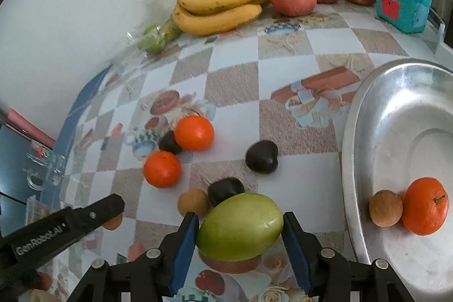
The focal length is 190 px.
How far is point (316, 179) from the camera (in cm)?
13.7
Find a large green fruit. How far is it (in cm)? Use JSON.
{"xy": [240, 230], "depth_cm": 9.4}
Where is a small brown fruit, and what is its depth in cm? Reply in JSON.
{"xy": [193, 202], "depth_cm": 14.5}
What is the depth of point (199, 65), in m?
0.24
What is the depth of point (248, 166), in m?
0.15
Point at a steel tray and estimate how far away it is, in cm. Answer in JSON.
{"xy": [381, 99], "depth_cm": 11.9}
